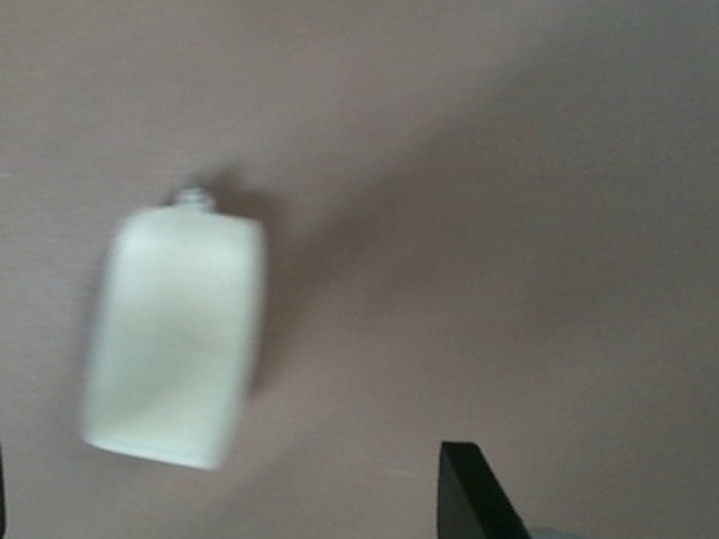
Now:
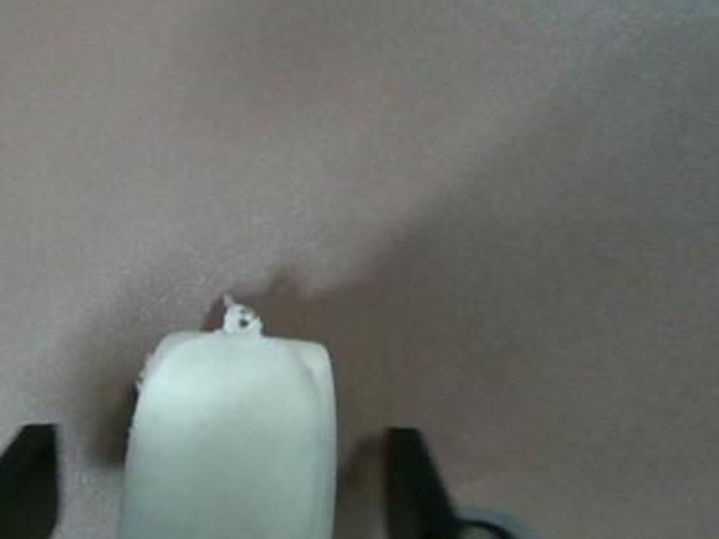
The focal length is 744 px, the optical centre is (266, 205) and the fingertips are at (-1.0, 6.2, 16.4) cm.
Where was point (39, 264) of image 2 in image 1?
[36, 152]
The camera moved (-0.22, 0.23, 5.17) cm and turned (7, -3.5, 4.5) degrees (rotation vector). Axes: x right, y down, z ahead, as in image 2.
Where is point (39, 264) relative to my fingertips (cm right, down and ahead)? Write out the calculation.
In image 1: (36, 152)
Lens distortion: small
Corrected for the turn = (36, 152) rotated by (-7, 3.5, -4.5) degrees = (85, 259)
Shift in x = 85 - 39 = 46 px
Pixels from centre = 85 - 266 = -181 px
Depth = (focal length · move right - pixels from centre · move ahead) / shift = (744 · (-0.22) - (-181) · 5.17) / 46 = (-163.68 - (-935.77)) / 46 = 772.09 / 46 = 16.8 cm
Right of the camera = (x - centre x) · depth / focal length = (39 - 266) · 16.8 / 744 = -5.1 cm
Down from the camera = (y - centre y) · depth / focal length = (264 - 205) · 16.8 / 744 = 1.3 cm
From the fingertips = (right, down, depth) - fingertips = (-5.1, 1.3, 16.8) - (-1.0, 6.2, 16.4) = (-4.1, -4.9, 0.4) cm
Is that point where the fingertips would close? no
